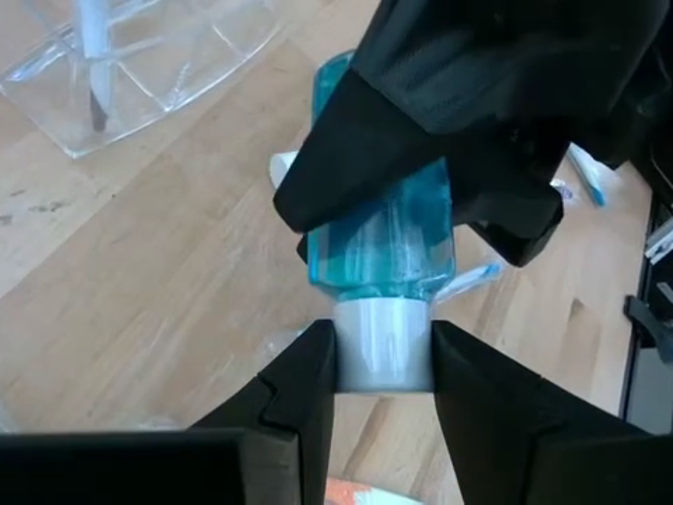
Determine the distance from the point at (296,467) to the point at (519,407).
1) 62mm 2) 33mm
2
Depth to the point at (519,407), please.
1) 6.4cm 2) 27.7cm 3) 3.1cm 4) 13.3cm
1
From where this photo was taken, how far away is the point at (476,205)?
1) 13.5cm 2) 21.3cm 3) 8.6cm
1
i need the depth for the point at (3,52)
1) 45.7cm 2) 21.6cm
2
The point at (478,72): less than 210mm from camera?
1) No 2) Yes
2
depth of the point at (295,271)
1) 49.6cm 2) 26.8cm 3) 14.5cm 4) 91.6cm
2
